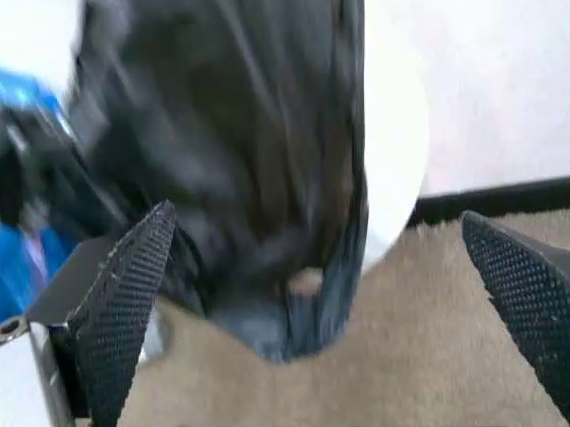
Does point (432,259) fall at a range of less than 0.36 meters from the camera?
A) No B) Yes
A)
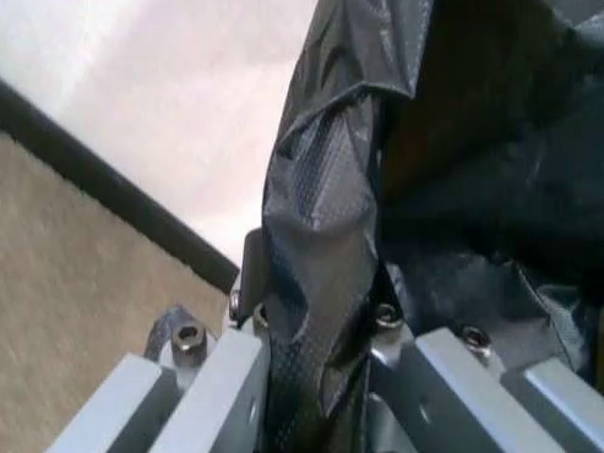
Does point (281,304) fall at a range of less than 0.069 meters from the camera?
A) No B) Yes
A)
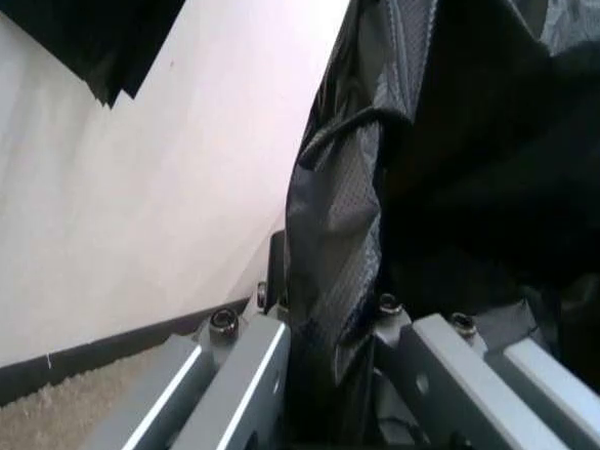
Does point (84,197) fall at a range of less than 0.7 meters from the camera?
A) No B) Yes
B)
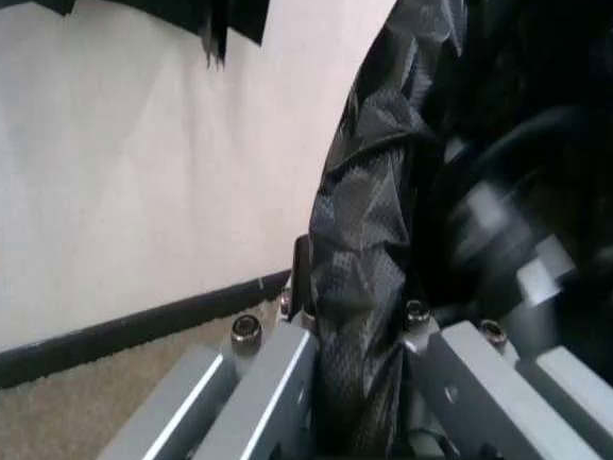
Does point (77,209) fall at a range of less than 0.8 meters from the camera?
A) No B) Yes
B)
